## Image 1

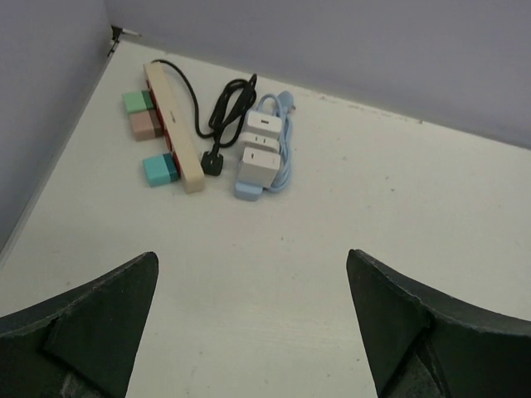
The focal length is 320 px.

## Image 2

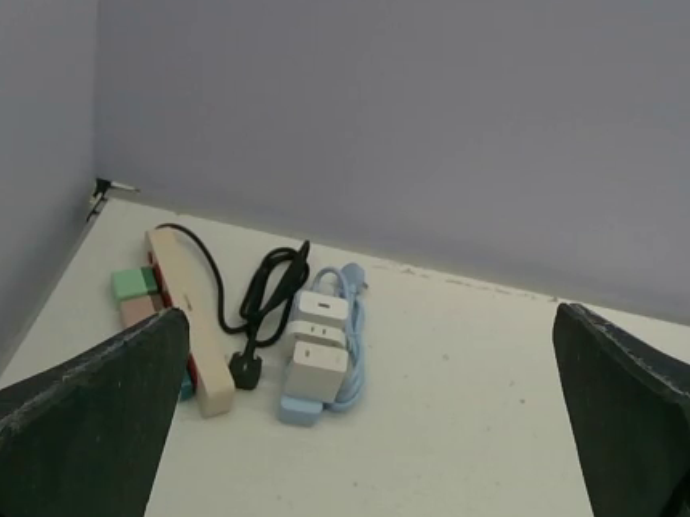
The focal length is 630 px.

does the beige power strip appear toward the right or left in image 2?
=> left
